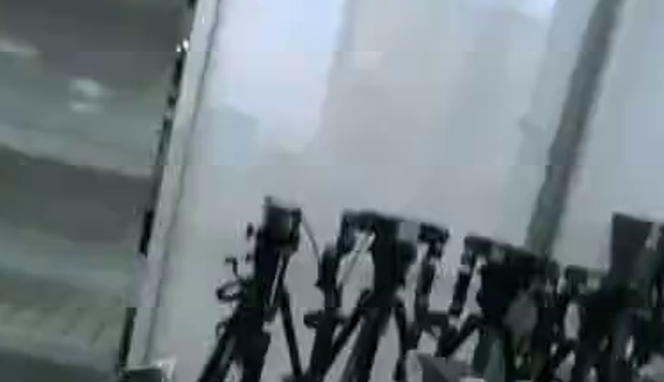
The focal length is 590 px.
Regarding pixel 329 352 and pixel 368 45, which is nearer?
pixel 329 352

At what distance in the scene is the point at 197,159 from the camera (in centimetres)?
157.6

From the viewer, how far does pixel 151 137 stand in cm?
140.2

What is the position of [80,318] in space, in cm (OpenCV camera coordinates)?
(-52.2, 26.4, 116.2)

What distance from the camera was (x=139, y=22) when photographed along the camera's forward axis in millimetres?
1382

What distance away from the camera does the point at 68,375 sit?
1347 millimetres

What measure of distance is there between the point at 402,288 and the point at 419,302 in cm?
12.2

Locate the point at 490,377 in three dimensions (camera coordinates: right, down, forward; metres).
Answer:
(0.361, 0.426, 1.341)

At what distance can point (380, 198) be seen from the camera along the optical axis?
5.721 feet

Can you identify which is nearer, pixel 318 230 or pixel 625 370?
pixel 625 370

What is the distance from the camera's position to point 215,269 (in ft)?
5.279

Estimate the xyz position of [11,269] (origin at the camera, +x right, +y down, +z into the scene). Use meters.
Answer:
(-0.771, 0.186, 1.339)

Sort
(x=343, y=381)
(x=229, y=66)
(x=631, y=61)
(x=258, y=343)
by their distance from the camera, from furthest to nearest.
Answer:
(x=631, y=61), (x=229, y=66), (x=343, y=381), (x=258, y=343)

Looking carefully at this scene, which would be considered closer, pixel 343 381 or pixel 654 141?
pixel 343 381

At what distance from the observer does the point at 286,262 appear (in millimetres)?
1096

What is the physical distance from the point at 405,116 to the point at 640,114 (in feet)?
2.411

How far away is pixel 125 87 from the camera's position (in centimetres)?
139.0

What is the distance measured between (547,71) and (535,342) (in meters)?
0.897

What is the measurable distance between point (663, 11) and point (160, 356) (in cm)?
178.0

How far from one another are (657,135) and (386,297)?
1143 millimetres

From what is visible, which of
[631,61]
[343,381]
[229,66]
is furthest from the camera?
[631,61]

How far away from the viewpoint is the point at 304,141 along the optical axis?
5.498 ft

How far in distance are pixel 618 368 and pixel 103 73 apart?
1345mm
